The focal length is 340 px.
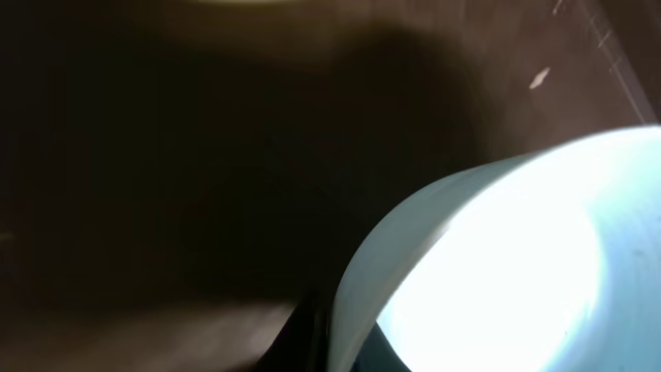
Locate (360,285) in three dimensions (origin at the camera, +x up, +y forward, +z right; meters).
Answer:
(-0.026, 0.088, 0.007)

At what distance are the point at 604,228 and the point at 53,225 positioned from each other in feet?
0.587

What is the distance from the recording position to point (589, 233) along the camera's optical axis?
0.115 meters

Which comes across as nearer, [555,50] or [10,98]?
[10,98]

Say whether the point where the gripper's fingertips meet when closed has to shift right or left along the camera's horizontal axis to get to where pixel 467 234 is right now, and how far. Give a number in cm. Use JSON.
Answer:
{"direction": "right", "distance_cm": 4.7}

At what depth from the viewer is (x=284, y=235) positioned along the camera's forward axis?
0.117 metres

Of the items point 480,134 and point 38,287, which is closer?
point 38,287

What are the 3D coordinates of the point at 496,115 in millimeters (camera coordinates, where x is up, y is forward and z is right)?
(28, 131, 64)

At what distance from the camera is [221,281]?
11.4 centimetres

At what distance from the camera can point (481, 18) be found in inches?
5.00

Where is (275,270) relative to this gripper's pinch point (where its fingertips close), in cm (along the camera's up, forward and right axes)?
(0.5, 2.2, -1.9)

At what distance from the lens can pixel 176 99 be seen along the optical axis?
10.7cm

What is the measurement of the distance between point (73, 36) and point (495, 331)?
16.6 cm

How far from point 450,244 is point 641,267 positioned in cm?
6.3

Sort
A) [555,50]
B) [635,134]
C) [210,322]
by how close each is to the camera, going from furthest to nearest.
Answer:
1. [555,50]
2. [210,322]
3. [635,134]

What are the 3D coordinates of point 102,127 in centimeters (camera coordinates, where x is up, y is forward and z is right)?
(1.8, 10.3, -7.2)

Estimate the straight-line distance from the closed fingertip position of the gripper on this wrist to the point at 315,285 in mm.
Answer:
26

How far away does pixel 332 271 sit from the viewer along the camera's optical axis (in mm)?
121

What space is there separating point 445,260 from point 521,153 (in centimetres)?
5.8

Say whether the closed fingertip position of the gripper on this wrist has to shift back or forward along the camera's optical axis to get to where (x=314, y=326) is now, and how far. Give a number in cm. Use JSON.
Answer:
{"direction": "back", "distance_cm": 2.3}

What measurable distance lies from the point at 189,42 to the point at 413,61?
0.077 metres

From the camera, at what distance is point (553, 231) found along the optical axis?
11.3cm

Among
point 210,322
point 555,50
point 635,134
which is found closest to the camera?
point 635,134

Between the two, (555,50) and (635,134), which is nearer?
(635,134)

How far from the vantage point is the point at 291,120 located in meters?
0.115

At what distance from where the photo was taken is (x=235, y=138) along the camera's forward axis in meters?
0.112

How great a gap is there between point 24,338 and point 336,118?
12.1 cm
